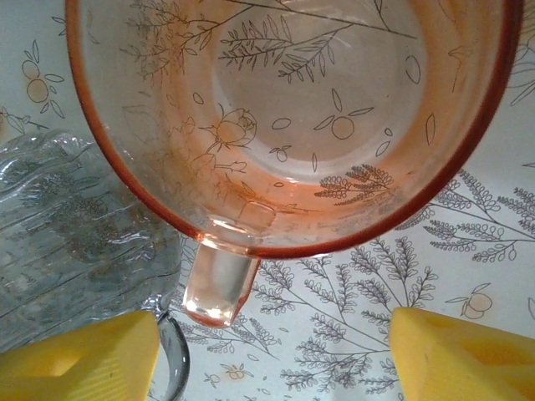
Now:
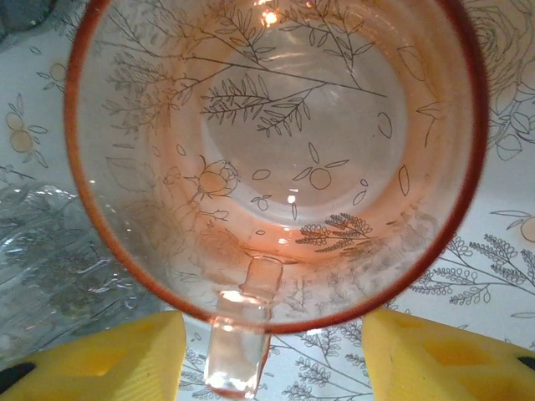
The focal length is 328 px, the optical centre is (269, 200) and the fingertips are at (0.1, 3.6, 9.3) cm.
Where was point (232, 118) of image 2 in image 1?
[252, 63]
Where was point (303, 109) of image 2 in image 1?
[328, 52]
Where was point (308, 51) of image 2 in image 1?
out of view
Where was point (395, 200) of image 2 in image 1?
[419, 150]
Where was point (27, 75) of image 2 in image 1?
[42, 20]
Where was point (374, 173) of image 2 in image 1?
[399, 121]
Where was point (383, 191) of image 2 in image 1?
[405, 140]
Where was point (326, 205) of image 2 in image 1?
[347, 156]
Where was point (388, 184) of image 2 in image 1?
[412, 133]
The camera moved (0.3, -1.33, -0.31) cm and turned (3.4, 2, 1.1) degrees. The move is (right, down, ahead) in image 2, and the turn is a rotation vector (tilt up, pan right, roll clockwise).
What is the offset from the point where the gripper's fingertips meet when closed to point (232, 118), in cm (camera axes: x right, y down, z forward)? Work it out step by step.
Match in image 1: (252, 63)
Lens distortion: small
Corrected for the turn = (252, 63) rotated by (-3.4, -2, -1.1) degrees = (239, 85)
Shift in y = 85 - 118 = -33 px
Pixels from centre = 85 - 200 = -115 px
Depth = (focal length × move down - pixels from centre × move ahead) / shift = (328 × (-1.33) - (-115) × (-0.31)) / (-33) = (-436.24 - 35.65) / (-33) = -471.89 / (-33) = 14.3 cm
Right of the camera = (x - centre x) × depth / focal length = (232 - 269) × 14.3 / 328 = -1.6 cm
Down from the camera = (y - centre y) × depth / focal length = (118 - 200) × 14.3 / 328 = -3.6 cm
From the fingertips = (right, down, depth) - fingertips = (-1.6, -3.6, 14.3) - (0.1, 3.6, 9.3) = (-1.7, -7.2, 5.0) cm
Is that point where the fingertips would close? no
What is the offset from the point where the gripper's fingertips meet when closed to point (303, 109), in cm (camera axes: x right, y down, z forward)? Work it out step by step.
Match in image 1: (328, 52)
Lens distortion: small
Corrected for the turn = (328, 52) rotated by (-3.4, -2, -1.1) degrees = (312, 75)
Shift in y = 75 - 109 = -34 px
Pixels from centre = 75 - 200 = -125 px
Depth = (focal length × move down - pixels from centre × move ahead) / shift = (328 × (-1.33) - (-125) × (-0.31)) / (-34) = (-436.24 - 38.75) / (-34) = -474.99 / (-34) = 14.0 cm
Right of the camera = (x - centre x) × depth / focal length = (303 - 269) × 14.0 / 328 = 1.5 cm
Down from the camera = (y - centre y) × depth / focal length = (109 - 200) × 14.0 / 328 = -3.9 cm
From the fingertips = (right, down, depth) - fingertips = (1.5, -3.9, 14.0) - (0.1, 3.6, 9.3) = (1.4, -7.5, 4.7) cm
Is that point where the fingertips would close? no
